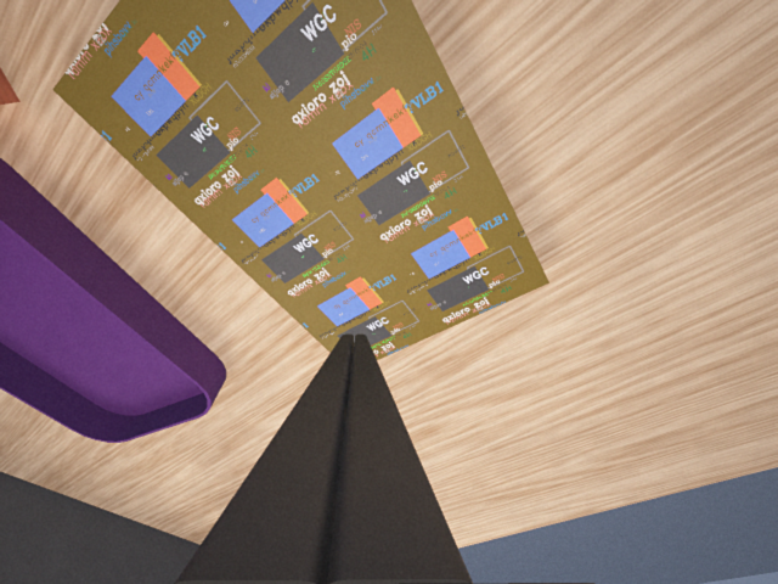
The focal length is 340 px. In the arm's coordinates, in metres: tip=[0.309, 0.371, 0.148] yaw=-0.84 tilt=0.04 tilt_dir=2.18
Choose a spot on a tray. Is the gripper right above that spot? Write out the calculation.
Tray: at (82, 340)
Spot straight below the gripper: (374, 227)
Gap right in the picture ≈ -0.212 m
Gap up in the picture ≈ -0.097 m
Picture right, in the arm's axes = (cos(yaw), sin(yaw)) = (cos(-0.84), sin(-0.84)) = (0.667, -0.745)
Picture up, in the arm's axes = (-sin(yaw), cos(yaw)) = (0.745, 0.667)
Move = gap right · picture right + gap up · picture up = -0.212 · (0.667, -0.745) + (-0.097) · (0.745, 0.667) = (-0.214, 0.093) m
Target = tip + move = (0.309, 0.371) + (-0.214, 0.093) = (0.095, 0.464) m
Length of the move = √((-0.214)² + 0.093²) = 0.233 m
Lined up (within 0.02 m)? 0.233 ≥ 0.02, so no
